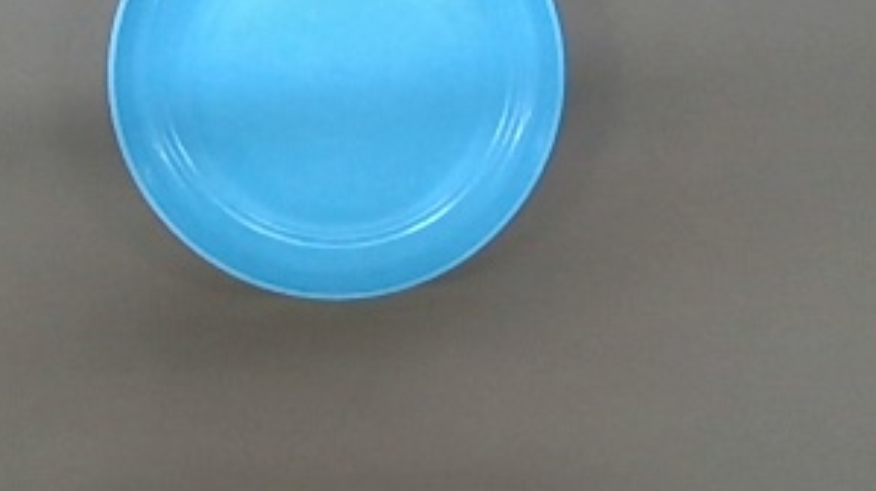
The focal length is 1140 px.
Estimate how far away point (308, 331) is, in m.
0.54
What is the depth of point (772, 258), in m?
0.54
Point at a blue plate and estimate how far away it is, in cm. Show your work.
Position in the image: (337, 71)
Endpoints: (106, 74), (565, 74)
Span in pixels = 565 − 106 = 459 px
Real span ≈ 19.9 cm
Distance = focal length × real span / span in pixels = 1140 × 19.9 / 459 = 49.4 cm
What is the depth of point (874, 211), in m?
0.53
